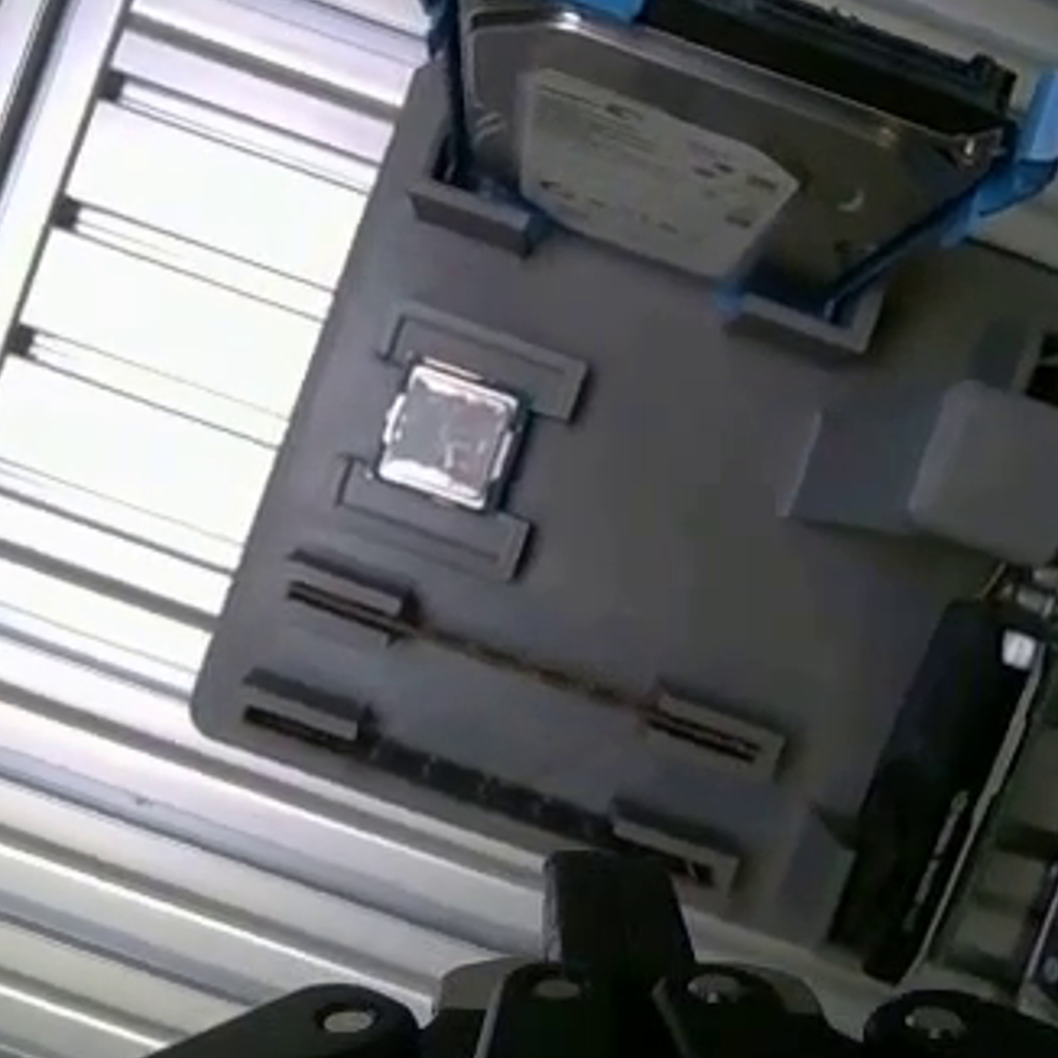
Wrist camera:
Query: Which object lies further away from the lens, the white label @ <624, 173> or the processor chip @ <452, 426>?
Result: The processor chip lies farther out.
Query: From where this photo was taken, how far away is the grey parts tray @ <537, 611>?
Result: Approximately 37 cm.
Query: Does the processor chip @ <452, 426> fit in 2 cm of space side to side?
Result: No.
